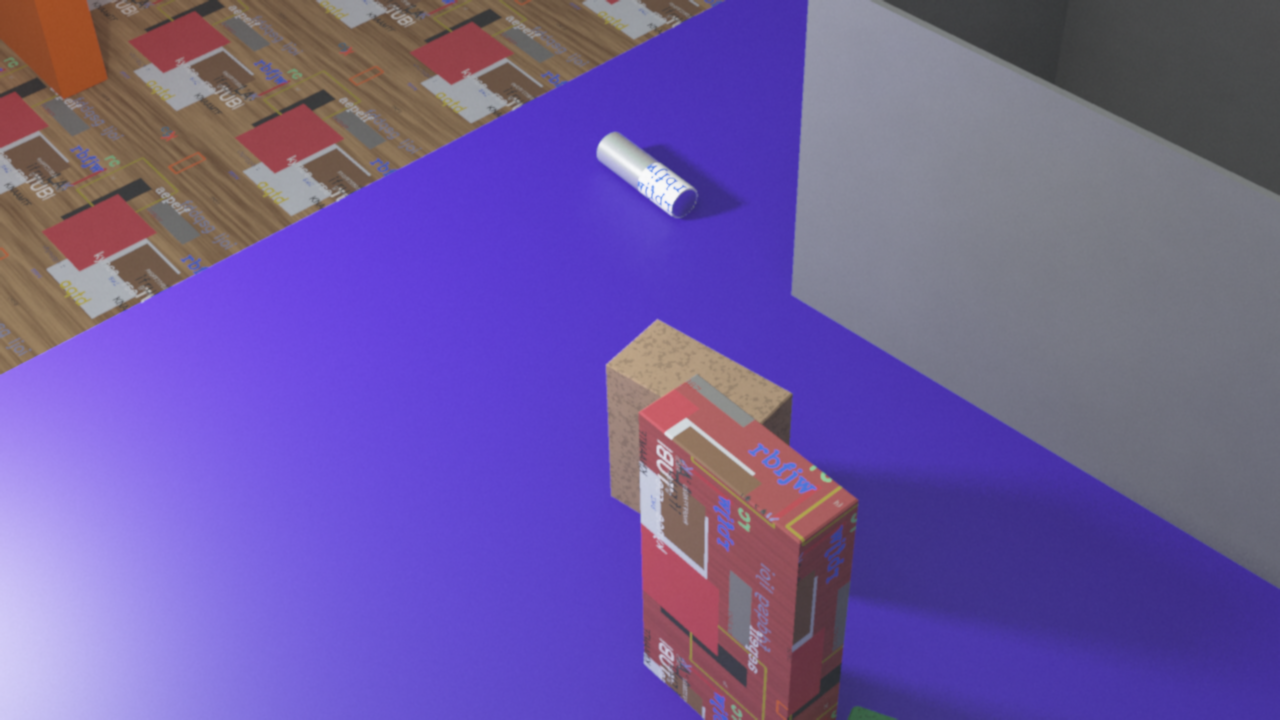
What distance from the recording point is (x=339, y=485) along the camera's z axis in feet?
3.29

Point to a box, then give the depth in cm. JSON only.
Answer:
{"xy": [740, 562], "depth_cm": 79.0}

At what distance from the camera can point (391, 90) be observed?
241.9 centimetres

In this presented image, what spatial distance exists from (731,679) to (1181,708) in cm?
21.9

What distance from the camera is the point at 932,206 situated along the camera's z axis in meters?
0.97

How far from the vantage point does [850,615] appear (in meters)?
0.94

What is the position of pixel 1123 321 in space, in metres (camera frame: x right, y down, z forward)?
(0.233, -0.019, 0.922)

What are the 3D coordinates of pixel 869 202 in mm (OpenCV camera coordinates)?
(121, -83, 1006)

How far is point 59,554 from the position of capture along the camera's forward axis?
974 mm

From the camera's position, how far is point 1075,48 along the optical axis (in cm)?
119.3

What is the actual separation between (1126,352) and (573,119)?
424 millimetres

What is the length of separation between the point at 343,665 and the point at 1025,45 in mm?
559

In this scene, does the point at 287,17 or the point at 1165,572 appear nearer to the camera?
the point at 1165,572

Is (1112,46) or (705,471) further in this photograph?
(1112,46)

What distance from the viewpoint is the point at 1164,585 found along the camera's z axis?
3.117ft

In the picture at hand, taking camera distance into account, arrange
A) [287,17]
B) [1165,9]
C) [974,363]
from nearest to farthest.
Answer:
1. [974,363]
2. [1165,9]
3. [287,17]

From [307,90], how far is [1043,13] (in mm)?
1434

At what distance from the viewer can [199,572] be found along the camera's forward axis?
96.5 centimetres
